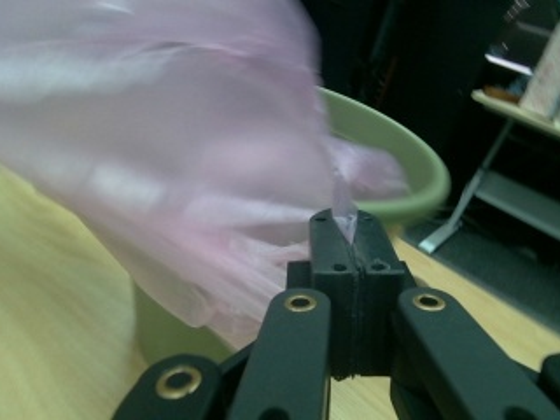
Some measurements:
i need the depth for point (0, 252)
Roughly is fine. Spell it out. Three hundred fifty-nine millimetres
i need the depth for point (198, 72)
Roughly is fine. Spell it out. One hundred fifty-nine millimetres
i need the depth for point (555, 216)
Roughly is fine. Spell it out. One thousand six hundred sixty-nine millimetres
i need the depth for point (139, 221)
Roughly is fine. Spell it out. One hundred forty-four millimetres
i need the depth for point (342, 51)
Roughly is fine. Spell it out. One thousand five hundred seventy-two millimetres
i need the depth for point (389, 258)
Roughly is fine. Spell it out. Eighty-three millimetres
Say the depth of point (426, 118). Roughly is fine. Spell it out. One thousand seven hundred fifty-eight millimetres
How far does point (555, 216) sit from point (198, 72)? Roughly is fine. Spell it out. Two thousand five millimetres
